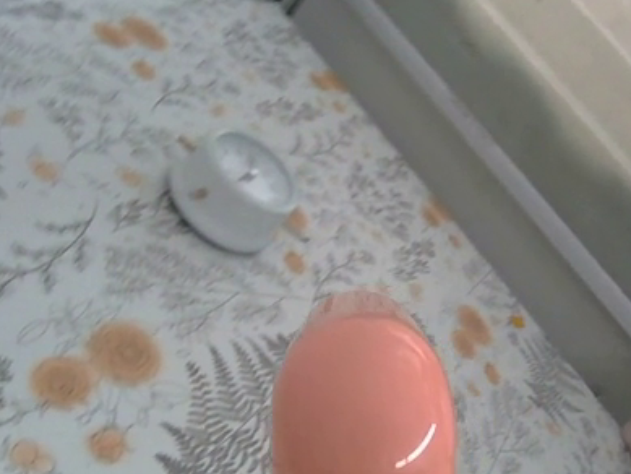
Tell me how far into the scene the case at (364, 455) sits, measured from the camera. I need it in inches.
Its depth is about 2.4 in.
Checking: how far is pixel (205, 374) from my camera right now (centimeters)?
The camera is 38.1 cm from pixel (205, 374).
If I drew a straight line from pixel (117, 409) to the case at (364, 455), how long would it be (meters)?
They're about 0.298 m apart.
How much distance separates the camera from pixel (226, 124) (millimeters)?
Estimated at 569 mm.
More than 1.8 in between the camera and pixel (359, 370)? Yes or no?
Yes.
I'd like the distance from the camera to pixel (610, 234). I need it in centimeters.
Close to 75.6 cm.
